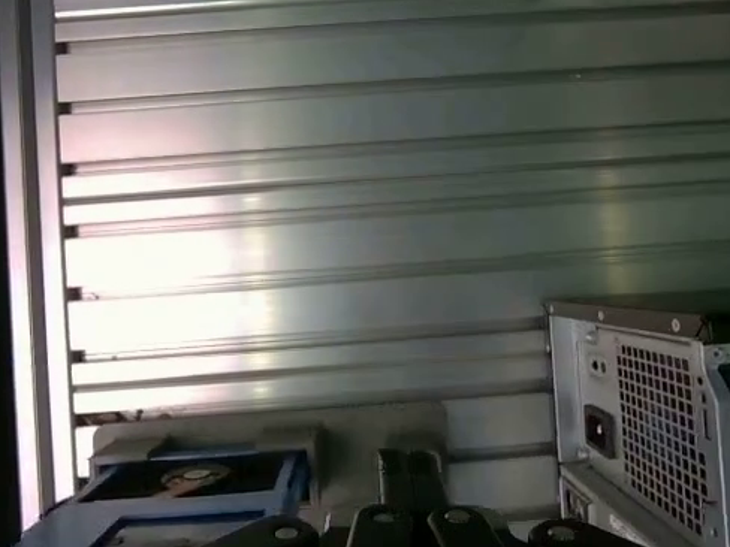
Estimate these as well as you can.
Q: Could you work out the distance between the edge rail near (32, 262) and the grey fixture near (273, 422)?
A: Approximately 7.2 in.
Q: Taking depth into account, what's the distance between the disk near (195, 480) and pixel (497, 444)?
A: Approximately 7.3 in.
Q: From this vantage point, how far off is the grey fixture near (273, 422)?
A: Approximately 14.5 in.
Q: What's the as-the-crow-flies distance from pixel (100, 272) to pixel (636, 348)?
A: Approximately 12.2 in.
